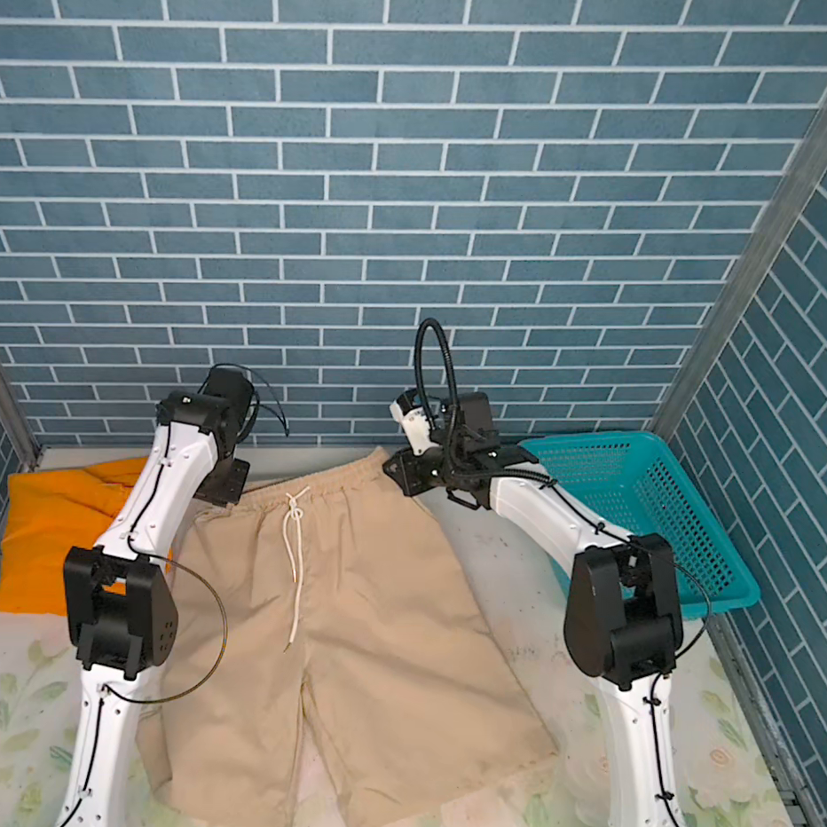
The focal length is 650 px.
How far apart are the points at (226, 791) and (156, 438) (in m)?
0.443
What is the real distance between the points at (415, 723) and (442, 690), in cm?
6.0
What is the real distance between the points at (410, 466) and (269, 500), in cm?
22.9
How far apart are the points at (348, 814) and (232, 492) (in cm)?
44.4
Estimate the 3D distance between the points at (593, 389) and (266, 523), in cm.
64.6
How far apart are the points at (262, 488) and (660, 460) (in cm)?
68.0
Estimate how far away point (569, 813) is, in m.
0.830
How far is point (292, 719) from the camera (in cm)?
88.3
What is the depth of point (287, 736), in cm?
87.8
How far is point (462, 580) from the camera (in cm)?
100.7
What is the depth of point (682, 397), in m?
1.163
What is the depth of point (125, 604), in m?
0.620
